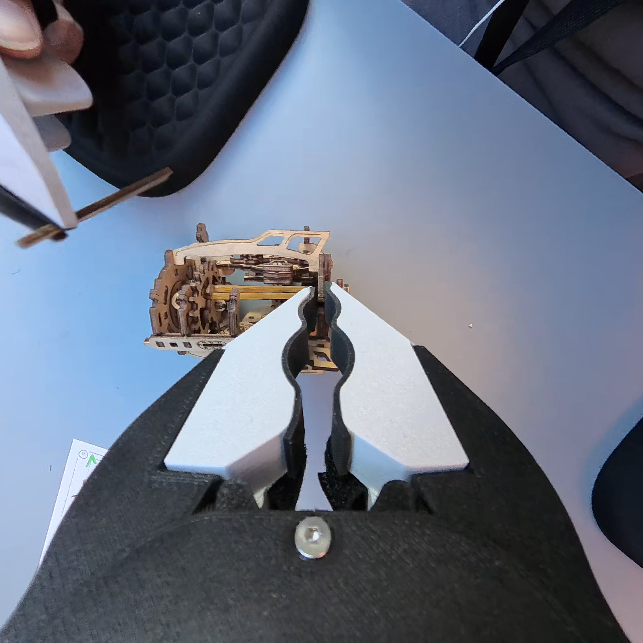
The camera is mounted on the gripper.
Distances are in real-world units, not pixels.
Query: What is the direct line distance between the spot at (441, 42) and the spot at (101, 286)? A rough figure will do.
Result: 0.27 m.
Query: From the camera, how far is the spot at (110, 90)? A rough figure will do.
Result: 0.18 m.
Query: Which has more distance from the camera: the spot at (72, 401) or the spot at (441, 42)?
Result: The spot at (72, 401).
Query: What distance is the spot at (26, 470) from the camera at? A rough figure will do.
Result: 0.23 m.
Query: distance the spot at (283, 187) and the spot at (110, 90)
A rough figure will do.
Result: 0.11 m.
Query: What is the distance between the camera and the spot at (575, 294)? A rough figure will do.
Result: 0.21 m.
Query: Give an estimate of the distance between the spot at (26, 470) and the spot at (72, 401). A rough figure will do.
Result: 0.06 m.
